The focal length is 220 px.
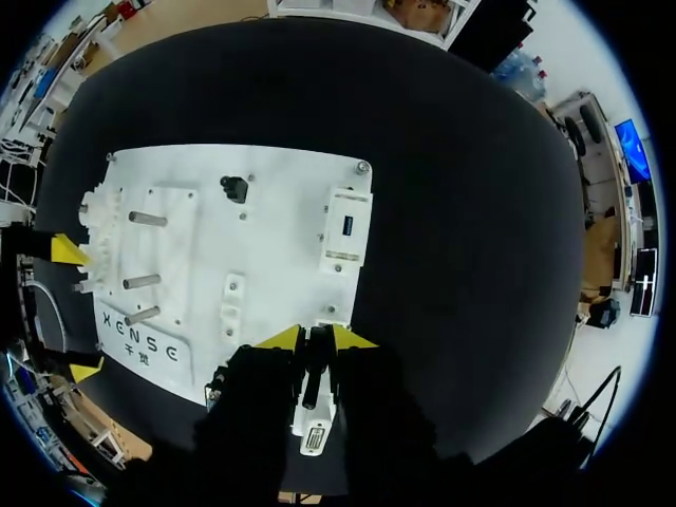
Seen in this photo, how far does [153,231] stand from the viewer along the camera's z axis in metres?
0.156

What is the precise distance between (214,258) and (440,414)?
288mm

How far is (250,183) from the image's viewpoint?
0.539 feet

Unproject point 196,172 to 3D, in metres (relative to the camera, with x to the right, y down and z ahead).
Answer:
(-0.112, -0.065, 0.163)

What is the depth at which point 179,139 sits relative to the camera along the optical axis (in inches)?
6.56

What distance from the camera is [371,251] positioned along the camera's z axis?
17.5 cm

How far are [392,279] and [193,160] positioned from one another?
0.201 meters

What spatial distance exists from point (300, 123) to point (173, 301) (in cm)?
19.0

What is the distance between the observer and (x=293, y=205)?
0.544ft

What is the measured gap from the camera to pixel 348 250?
14.6 centimetres

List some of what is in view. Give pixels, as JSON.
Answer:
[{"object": "slim black Ethernet cable", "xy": [310, 381]}]

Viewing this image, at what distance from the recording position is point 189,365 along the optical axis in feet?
0.525

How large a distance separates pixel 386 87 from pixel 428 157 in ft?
0.280

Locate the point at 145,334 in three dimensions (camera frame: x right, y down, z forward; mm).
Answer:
(-182, 88, 157)

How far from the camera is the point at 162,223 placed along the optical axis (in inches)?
5.90
